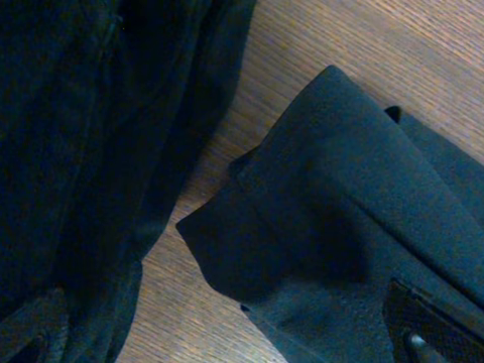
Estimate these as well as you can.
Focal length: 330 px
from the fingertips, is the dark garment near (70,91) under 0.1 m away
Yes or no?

yes

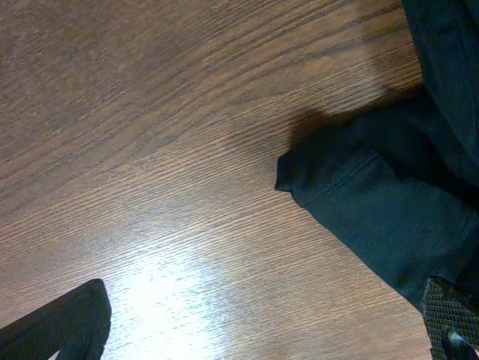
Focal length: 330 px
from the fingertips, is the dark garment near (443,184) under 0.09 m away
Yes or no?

no

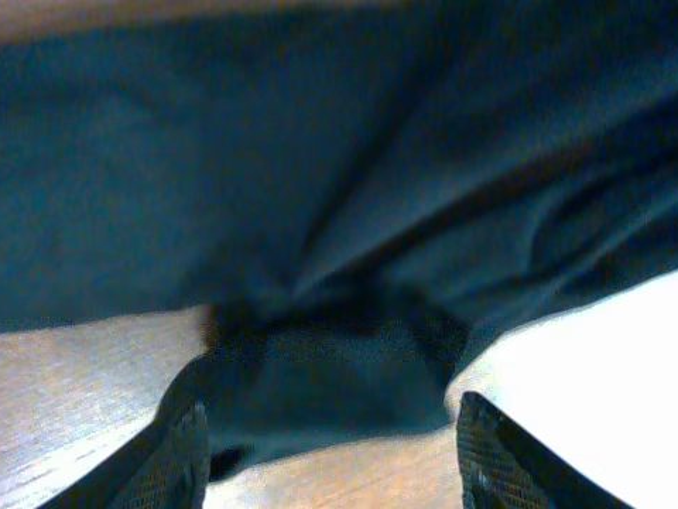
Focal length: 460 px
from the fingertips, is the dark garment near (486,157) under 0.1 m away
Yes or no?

no

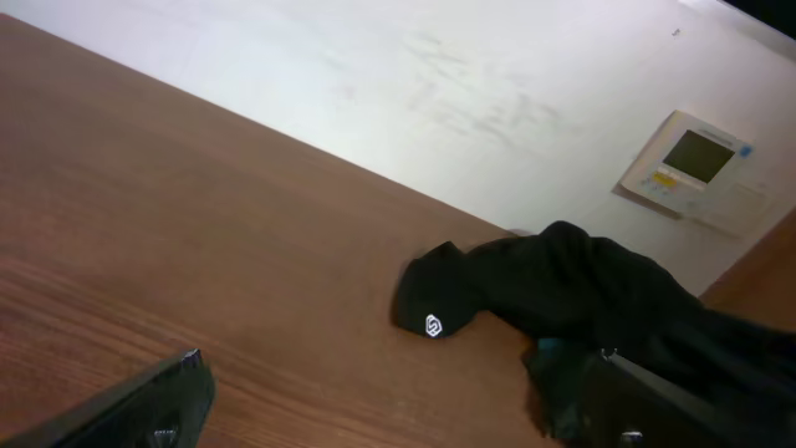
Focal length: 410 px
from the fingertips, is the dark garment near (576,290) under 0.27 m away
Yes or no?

no

